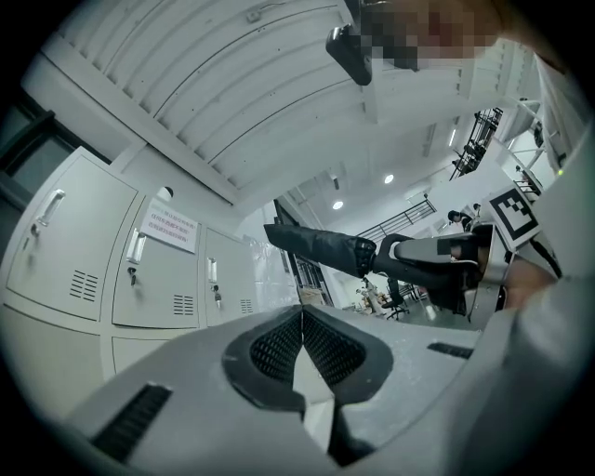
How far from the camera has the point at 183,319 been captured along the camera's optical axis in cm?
31.5

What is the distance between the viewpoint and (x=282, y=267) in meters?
1.169

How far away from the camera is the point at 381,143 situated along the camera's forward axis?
14.101ft

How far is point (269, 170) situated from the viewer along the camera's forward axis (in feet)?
4.874

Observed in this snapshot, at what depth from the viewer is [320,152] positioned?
129.5 cm

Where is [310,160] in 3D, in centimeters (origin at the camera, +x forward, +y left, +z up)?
(131.2, -12.2, 77.4)

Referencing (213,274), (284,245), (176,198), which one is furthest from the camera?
(176,198)

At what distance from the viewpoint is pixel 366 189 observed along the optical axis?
6.331 m

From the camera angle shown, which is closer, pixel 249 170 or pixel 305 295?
pixel 249 170

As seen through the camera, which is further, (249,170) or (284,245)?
(249,170)

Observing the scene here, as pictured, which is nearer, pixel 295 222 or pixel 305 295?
pixel 305 295

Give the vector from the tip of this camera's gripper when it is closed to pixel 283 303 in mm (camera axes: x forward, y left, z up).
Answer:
(827, 120, -421)

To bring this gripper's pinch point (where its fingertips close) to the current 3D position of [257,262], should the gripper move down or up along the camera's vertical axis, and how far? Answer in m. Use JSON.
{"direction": "down", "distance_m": 0.119}

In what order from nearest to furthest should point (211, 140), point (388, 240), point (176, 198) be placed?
point (388, 240) → point (176, 198) → point (211, 140)

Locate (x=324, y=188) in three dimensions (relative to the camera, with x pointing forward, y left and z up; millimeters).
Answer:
(5365, -1035, 1938)

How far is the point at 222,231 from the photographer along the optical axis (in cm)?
65.5

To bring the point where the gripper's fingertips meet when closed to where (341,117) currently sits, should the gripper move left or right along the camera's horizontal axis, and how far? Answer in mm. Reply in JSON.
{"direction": "right", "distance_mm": 440}

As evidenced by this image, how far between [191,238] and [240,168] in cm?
123.3

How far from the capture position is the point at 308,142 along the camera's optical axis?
4.475 feet

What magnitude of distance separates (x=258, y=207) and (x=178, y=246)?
1295 millimetres

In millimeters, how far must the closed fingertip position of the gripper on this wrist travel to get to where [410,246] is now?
155

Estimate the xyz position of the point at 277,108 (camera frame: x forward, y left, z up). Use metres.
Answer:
(0.992, 0.192, 1.156)

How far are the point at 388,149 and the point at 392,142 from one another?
0.323 metres

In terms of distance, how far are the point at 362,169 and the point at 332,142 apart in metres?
4.957

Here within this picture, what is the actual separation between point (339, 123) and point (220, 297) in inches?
70.58

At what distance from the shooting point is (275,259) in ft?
3.698

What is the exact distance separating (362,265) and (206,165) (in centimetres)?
163.2
